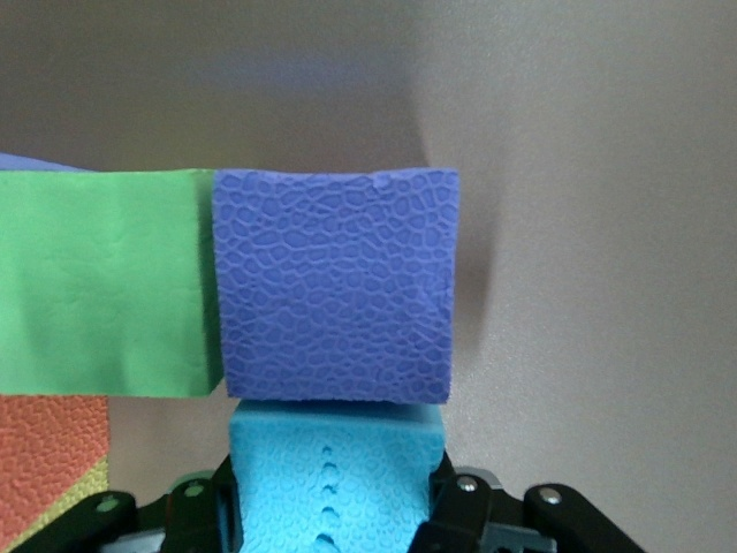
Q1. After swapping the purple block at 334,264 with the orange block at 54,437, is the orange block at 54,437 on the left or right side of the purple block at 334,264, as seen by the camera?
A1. right

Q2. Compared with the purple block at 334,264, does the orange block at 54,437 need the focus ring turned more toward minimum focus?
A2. no

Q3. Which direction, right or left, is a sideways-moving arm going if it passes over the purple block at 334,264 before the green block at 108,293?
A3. left

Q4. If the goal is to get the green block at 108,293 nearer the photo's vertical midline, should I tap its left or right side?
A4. left

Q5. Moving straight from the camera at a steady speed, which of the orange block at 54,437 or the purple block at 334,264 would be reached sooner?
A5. the purple block

